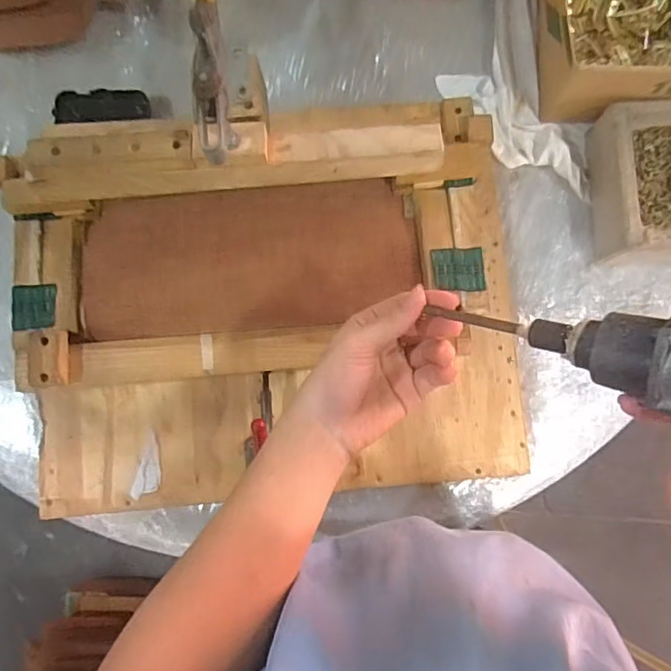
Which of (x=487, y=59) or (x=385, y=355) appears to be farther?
(x=487, y=59)

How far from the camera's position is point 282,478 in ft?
1.28

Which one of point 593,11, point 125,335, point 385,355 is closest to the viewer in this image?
point 385,355

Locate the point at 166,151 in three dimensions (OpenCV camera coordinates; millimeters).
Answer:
(-159, -174, 532)

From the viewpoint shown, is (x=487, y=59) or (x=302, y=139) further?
(x=487, y=59)

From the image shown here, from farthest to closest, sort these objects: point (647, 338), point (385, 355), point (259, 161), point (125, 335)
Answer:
point (125, 335) → point (259, 161) → point (385, 355) → point (647, 338)

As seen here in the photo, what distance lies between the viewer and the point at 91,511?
624 mm

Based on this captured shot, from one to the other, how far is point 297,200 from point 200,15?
0.19 m

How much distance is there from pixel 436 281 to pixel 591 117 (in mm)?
283

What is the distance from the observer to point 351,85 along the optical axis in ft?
2.22

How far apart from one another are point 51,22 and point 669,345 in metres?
0.71

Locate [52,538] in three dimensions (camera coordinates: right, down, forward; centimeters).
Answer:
(-70.4, 50.6, 142.2)

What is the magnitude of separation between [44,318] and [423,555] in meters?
0.46

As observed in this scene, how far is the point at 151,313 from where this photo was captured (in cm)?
59.7

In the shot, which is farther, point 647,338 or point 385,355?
point 385,355

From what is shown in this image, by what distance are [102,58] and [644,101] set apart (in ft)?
2.10

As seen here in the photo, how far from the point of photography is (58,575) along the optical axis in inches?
55.07

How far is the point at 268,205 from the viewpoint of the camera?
585 mm

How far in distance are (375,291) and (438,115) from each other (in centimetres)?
21.3

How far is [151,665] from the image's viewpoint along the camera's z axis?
324 millimetres

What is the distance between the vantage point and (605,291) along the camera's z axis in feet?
2.13

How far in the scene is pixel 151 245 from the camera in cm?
60.1

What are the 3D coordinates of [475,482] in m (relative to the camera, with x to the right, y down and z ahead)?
(0.161, 0.168, 0.630)
